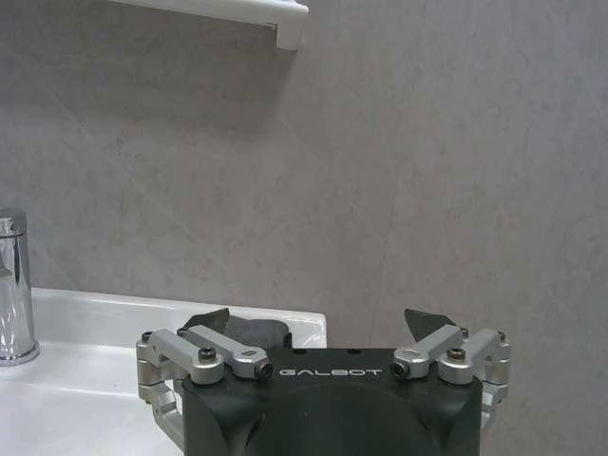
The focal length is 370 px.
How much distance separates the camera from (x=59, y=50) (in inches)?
18.11

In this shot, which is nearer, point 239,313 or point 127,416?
point 127,416

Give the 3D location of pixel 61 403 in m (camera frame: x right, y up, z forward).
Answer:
(-0.275, -0.200, 0.425)

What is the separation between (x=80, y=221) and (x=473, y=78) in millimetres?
576

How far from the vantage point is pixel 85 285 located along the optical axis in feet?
1.721

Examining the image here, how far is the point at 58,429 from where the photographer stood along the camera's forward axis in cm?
42.0

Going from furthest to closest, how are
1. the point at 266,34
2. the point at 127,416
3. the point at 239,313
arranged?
the point at 239,313, the point at 266,34, the point at 127,416

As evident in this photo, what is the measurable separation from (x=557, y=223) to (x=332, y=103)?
38.6 cm

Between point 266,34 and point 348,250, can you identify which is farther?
point 348,250

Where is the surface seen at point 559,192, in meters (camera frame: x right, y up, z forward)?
(0.388, 0.058, 0.543)

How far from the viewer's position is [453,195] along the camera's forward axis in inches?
21.11

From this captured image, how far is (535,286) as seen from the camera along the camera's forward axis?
0.573 m

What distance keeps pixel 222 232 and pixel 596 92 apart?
564 millimetres

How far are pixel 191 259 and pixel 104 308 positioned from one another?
135mm

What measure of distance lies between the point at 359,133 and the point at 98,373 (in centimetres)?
46.3

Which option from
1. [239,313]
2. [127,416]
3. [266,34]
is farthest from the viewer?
[239,313]

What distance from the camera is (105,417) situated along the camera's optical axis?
42.5cm

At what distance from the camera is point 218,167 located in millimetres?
505

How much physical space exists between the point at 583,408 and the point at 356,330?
433 mm

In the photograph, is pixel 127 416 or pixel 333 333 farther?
pixel 333 333

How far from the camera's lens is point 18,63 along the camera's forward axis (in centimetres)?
45.9

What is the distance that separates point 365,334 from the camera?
0.574m

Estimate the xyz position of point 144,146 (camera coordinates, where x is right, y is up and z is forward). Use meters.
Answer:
(-0.205, 0.113, 0.492)
